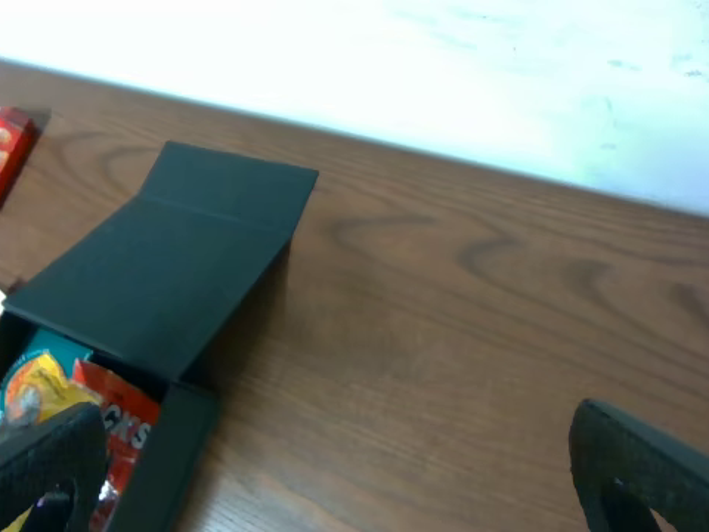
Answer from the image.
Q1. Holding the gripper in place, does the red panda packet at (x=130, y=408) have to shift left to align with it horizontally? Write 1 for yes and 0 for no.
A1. 0

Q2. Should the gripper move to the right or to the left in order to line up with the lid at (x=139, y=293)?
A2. left

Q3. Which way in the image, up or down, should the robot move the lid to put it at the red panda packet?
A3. down

